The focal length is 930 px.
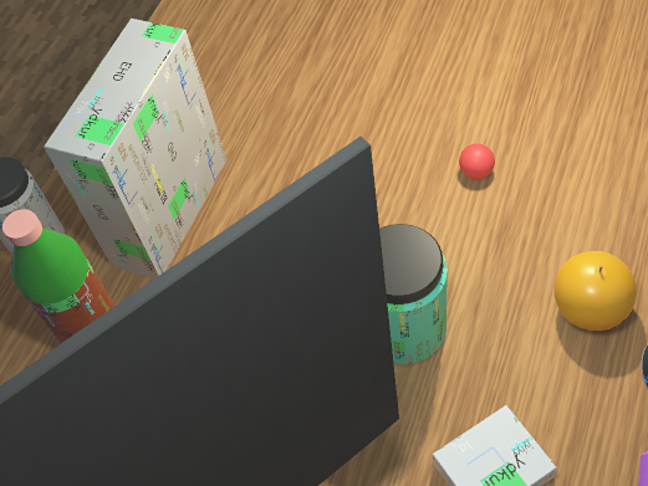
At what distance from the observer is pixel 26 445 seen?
437 millimetres

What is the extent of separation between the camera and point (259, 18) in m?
1.219

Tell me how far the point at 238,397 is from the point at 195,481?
0.075 meters

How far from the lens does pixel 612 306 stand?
86.9 cm

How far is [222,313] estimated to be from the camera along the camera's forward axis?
473mm

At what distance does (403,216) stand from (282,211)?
583mm

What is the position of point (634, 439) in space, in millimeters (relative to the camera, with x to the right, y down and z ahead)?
(290, 183, 857)

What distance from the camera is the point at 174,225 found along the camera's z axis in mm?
1007

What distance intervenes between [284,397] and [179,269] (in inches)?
7.12

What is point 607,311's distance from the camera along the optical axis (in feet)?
2.857

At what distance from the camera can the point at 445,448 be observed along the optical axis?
2.771ft

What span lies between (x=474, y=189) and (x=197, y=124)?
313 mm

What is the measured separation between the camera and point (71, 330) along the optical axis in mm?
904

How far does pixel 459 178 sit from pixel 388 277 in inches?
10.18

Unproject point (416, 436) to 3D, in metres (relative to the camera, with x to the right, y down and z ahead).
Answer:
(0.088, 0.185, 0.882)

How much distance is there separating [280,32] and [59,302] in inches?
19.93

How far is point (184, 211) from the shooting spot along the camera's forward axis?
3.352 ft

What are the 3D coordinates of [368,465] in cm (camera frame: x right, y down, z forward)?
(4.2, 20.9, 87.2)
